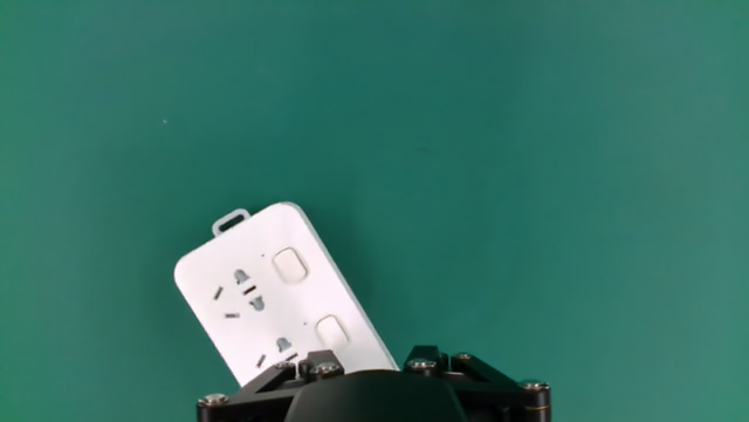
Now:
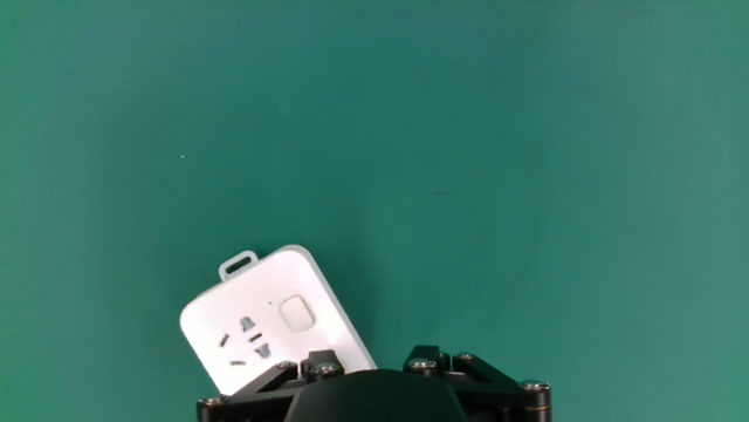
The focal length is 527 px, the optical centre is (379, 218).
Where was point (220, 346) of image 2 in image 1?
[214, 299]
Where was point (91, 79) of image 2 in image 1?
[84, 42]
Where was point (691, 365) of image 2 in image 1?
[682, 316]
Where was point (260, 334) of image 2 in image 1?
[254, 287]
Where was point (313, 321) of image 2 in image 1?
[306, 273]
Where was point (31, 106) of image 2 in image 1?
[25, 70]
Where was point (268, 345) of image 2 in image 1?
[262, 297]
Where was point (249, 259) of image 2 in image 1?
[242, 217]
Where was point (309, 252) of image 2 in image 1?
[301, 209]
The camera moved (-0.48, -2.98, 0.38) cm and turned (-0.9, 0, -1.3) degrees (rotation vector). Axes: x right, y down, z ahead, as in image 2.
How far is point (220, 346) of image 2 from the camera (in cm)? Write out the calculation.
Match in image 1: (214, 299)
Lens distortion: small
With the camera's turn undone = (214, 299) rotated by (0.9, 0, 1.3) degrees = (213, 287)
Shift in y = 287 - 346 = -59 px
Pixels from centre = 287 - 218 = 69 px
Depth = (focal length · move down - pixels from centre · move ahead) / shift = (527 · (-2.98) - 69 · 0.38) / (-59) = (-1570.46 - 26.22) / (-59) = -1596.68 / (-59) = 27.1 cm
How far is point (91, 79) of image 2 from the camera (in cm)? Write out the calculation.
Match in image 1: (84, 42)
Lens distortion: small
With the camera's turn undone = (84, 42) rotated by (0.9, 0, 1.3) degrees = (87, 26)
Shift in y = 26 - 79 = -53 px
Pixels from centre = 26 - 218 = -192 px
Depth = (focal length · move down - pixels from centre · move ahead) / shift = (527 · (-2.98) - (-192) · 0.38) / (-53) = (-1570.46 - (-72.96)) / (-53) = -1497.5 / (-53) = 28.3 cm
